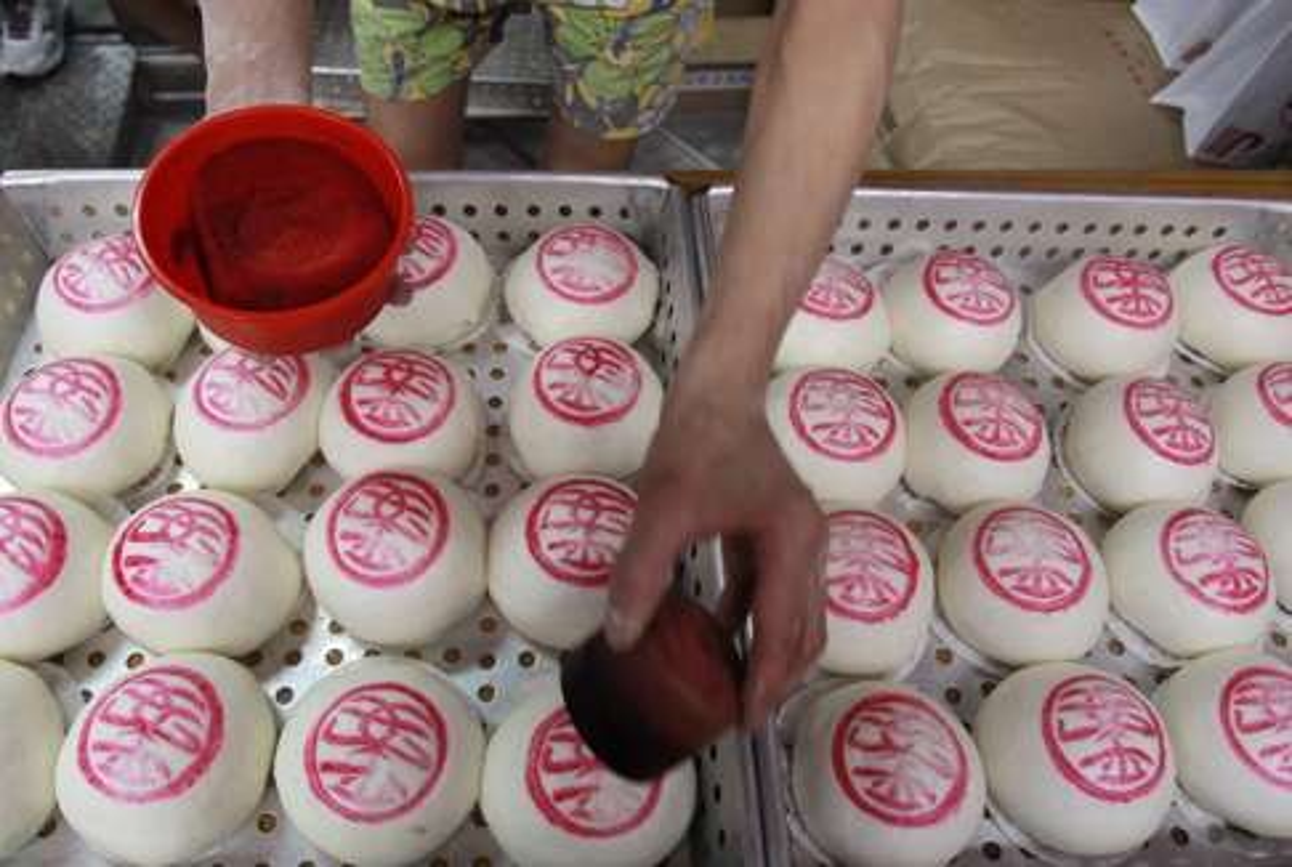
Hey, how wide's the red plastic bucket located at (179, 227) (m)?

approximately 0.145 m

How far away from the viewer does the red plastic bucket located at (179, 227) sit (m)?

approximately 0.808 m

